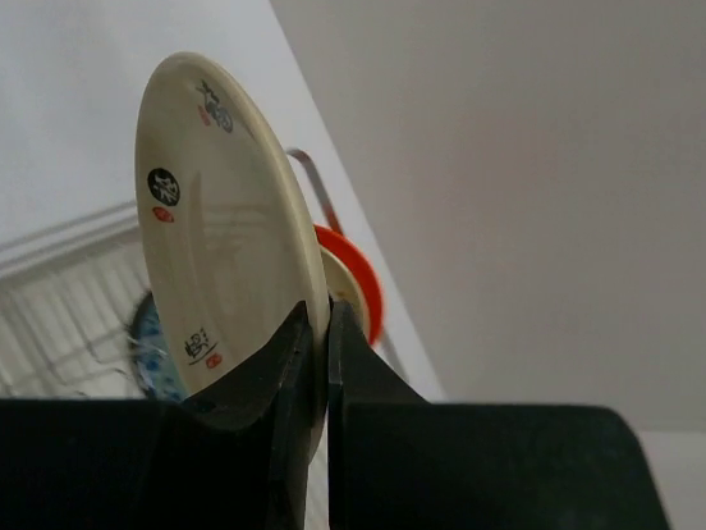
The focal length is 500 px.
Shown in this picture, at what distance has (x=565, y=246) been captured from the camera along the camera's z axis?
58.3 cm

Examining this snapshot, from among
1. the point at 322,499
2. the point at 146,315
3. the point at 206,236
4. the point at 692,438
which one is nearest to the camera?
the point at 322,499

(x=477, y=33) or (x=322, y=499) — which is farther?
(x=477, y=33)

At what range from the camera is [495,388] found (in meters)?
0.728

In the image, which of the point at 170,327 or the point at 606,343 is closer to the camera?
the point at 170,327

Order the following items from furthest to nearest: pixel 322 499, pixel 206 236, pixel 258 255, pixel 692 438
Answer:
1. pixel 692 438
2. pixel 206 236
3. pixel 258 255
4. pixel 322 499

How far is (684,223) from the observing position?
0.501 meters

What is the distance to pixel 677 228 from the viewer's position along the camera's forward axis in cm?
50.8

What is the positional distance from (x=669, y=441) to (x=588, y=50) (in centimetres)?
44.7

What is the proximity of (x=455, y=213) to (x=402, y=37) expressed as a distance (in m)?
0.224

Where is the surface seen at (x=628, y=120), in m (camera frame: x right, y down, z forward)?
(0.272, -0.142, 0.492)

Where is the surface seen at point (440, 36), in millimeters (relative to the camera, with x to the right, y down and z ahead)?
(99, -259, 561)

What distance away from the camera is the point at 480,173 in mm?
605

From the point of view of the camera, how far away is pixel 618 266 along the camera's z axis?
0.558 m

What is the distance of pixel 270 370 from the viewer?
0.091 m

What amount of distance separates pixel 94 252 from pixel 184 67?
0.310m

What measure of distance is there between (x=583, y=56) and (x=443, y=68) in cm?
15.2

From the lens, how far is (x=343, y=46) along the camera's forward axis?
2.089ft

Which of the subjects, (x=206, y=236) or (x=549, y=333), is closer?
(x=206, y=236)

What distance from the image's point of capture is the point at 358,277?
1.376 feet

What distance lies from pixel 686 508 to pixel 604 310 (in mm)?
209

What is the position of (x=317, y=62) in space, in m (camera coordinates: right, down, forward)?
(-0.048, -0.275, 0.669)

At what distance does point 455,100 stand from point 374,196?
182 millimetres
